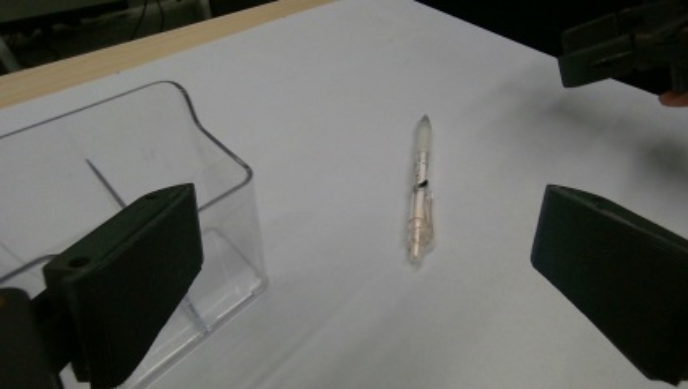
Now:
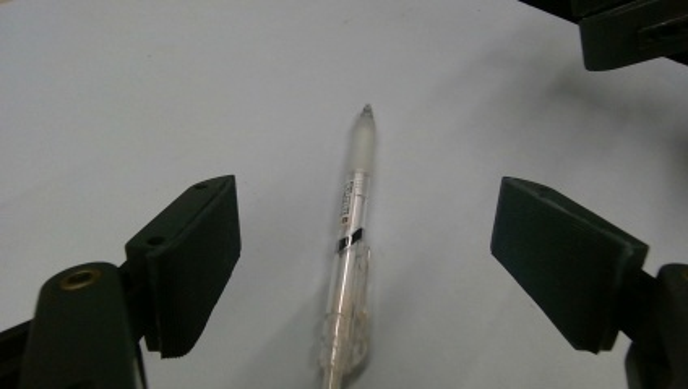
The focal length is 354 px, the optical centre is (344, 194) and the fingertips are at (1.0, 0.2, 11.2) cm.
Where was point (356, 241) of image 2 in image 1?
[424, 186]
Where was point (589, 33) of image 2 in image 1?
[563, 64]
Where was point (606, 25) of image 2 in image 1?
[571, 59]
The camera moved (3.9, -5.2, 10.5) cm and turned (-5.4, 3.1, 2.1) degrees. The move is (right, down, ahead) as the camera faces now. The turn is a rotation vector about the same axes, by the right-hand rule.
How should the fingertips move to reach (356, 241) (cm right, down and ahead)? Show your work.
Match in image 1: (424, 186)
Lens distortion: small
Without the rotation = (424, 186) rotated by (5.4, -3.1, -2.1) degrees = (404, 150)
Shift in y = 150 - 241 = -91 px
Pixels from centre = 150 - 194 = -44 px
Depth = (focal length * move down - pixels from centre * move ahead) / shift = (354 * (-5.2) - (-44) * 10.5) / (-91) = (-1840.8 - (-462)) / (-91) = -1378.8 / (-91) = 15.2 cm
Right of the camera = (x - centre x) * depth / focal length = (356 - 344) * 15.2 / 354 = 0.5 cm
Down from the camera = (y - centre y) * depth / focal length = (241 - 194) * 15.2 / 354 = 2.0 cm
From the fingertips = (right, down, depth) - fingertips = (0.5, 2.0, 15.2) - (1.0, 0.2, 11.2) = (-0.5, 1.8, 4.0) cm
Between the fingers? no
